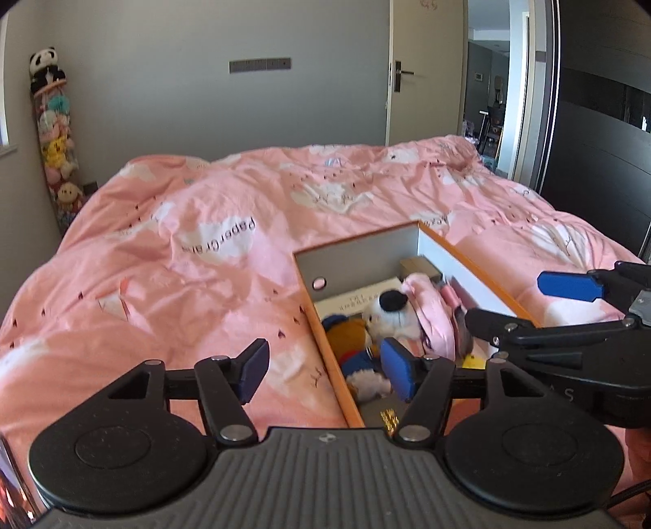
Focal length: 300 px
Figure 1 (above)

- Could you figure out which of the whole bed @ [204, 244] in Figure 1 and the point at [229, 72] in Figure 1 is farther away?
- The point at [229, 72] in Figure 1.
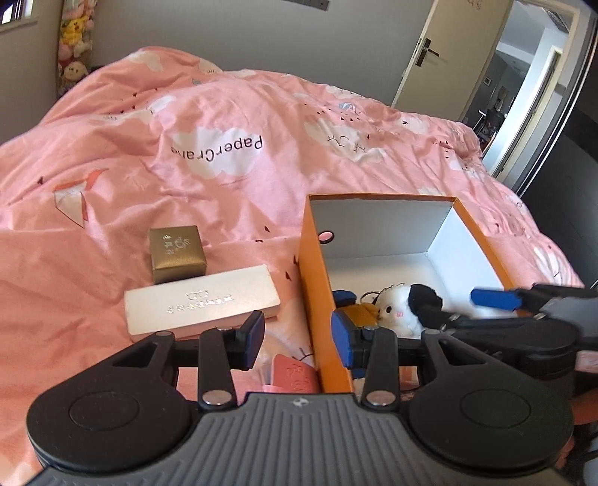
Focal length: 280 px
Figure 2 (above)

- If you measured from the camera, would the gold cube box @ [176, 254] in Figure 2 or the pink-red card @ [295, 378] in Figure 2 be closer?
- The pink-red card.
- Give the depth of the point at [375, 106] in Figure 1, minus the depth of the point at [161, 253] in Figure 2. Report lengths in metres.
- 1.83 m.
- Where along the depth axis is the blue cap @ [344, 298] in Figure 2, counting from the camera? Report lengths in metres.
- Approximately 0.28 m.
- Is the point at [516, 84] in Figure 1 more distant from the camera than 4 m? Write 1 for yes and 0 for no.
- 0
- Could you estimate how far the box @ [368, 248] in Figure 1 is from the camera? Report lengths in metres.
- Approximately 0.47 m.
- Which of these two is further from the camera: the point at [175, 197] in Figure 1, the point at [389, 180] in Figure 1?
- The point at [389, 180] in Figure 1.
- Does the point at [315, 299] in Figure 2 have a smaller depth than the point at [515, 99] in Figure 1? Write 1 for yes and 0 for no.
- 1
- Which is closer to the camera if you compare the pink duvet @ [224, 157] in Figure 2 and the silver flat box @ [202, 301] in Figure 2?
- The silver flat box.
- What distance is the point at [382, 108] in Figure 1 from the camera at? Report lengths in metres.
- Approximately 2.12 m.
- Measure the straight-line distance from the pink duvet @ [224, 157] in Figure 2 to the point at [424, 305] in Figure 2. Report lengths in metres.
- Approximately 0.40 m.
